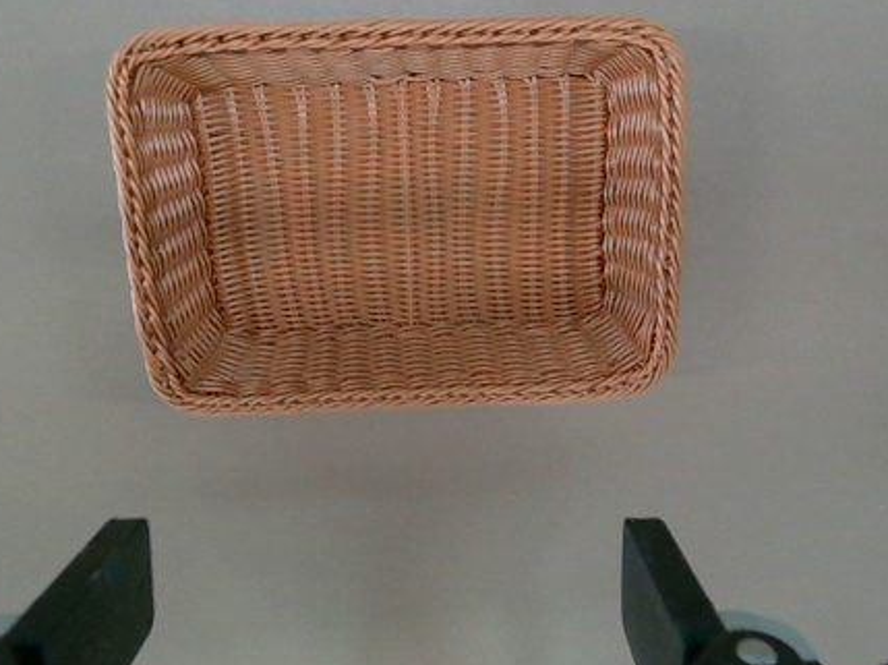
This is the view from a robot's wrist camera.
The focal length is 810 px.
- the brown basket length: 34 cm.
- distance camera to the brown basket: 55 cm.
- the brown basket span across: 24 cm.
